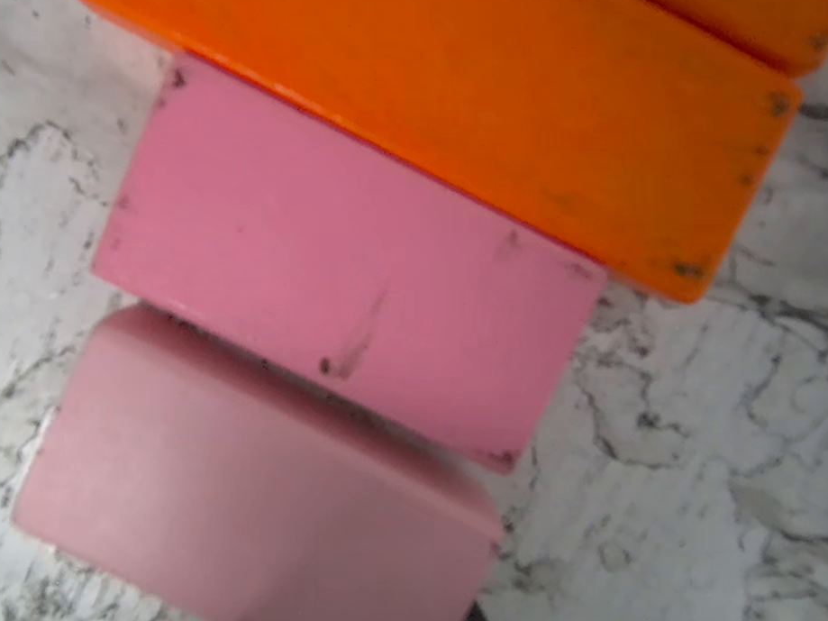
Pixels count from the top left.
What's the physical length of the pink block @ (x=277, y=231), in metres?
That's around 0.059 metres.
